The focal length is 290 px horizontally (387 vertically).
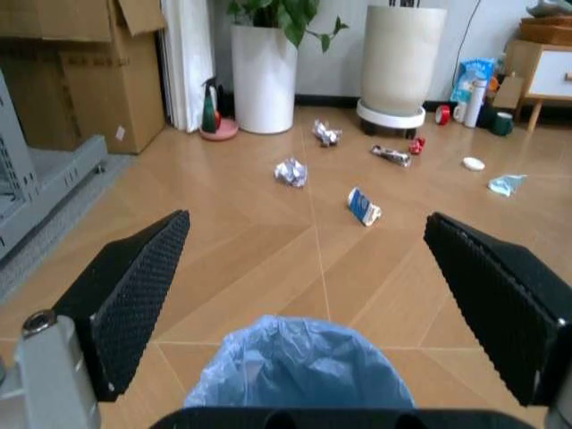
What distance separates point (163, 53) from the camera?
143.9 centimetres

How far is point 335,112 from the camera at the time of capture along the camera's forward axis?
6.452 feet

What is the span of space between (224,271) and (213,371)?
48.5 cm

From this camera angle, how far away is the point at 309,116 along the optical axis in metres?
1.876

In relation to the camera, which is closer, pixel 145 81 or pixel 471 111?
pixel 145 81

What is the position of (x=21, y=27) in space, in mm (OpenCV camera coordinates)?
(-985, -534, 1080)

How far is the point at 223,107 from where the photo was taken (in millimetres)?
1835

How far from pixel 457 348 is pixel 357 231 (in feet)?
1.289

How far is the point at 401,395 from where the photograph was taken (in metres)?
0.310

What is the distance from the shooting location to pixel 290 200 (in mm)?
1095

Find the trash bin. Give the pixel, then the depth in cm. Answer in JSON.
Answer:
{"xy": [299, 362], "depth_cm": 37.5}

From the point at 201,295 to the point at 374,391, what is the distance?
0.500 metres

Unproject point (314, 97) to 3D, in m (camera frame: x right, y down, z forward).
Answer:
(0.217, -0.631, 2.050)

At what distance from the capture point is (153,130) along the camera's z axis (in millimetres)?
1459

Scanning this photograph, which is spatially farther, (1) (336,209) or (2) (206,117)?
(2) (206,117)

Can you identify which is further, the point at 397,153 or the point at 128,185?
the point at 397,153

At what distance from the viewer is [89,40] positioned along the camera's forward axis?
1.105 meters

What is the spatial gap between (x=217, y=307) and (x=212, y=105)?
3.224 ft
